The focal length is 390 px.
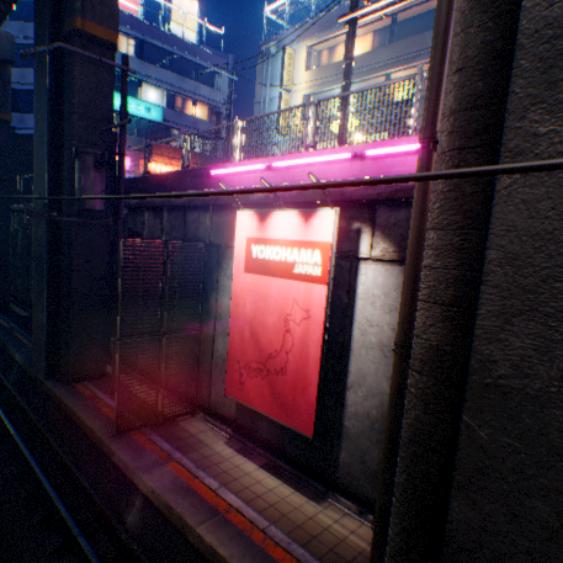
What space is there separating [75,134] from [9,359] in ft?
33.1

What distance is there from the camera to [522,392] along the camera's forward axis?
3.58 m

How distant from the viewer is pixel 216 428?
10.4 m

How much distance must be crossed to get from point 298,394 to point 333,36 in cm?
2363

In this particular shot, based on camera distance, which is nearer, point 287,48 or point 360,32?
point 360,32

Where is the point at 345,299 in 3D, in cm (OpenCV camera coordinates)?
(121, 37, 792)

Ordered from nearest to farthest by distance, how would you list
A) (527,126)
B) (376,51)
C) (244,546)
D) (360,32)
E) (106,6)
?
1. (527,126)
2. (244,546)
3. (106,6)
4. (376,51)
5. (360,32)

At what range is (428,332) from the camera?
451 centimetres

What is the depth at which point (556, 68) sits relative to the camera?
11.2 feet

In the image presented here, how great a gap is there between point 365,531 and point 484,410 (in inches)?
189

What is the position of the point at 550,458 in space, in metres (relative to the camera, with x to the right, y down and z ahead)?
(2.17, 1.46, 3.47)

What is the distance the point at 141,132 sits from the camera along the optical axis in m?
32.4

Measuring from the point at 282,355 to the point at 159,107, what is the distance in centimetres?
3112

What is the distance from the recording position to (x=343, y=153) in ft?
27.1

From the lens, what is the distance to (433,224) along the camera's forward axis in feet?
14.8

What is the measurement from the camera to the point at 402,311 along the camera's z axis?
520cm

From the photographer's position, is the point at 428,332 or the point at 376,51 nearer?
the point at 428,332

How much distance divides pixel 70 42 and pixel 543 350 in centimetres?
1382

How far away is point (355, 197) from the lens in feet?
24.6

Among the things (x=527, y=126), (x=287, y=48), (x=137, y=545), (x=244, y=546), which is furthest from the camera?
(x=287, y=48)

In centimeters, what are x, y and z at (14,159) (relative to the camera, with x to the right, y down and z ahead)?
(-1914, -871, 2635)

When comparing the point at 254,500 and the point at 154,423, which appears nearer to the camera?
the point at 254,500

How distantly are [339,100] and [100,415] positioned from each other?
995 centimetres
